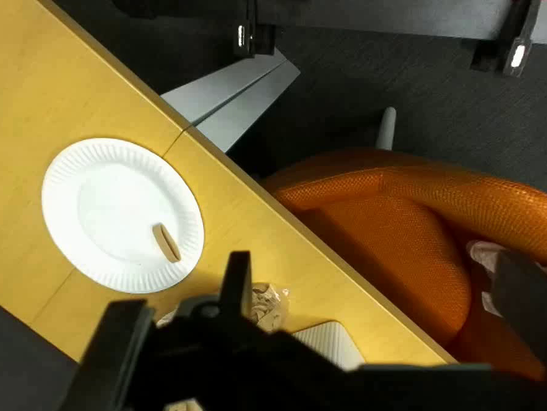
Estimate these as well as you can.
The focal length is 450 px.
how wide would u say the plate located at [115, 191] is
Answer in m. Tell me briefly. The breadth of the plate located at [115, 191] is about 0.225 m.
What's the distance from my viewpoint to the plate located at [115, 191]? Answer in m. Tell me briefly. The camera is separated from the plate located at [115, 191] by 0.587 m.
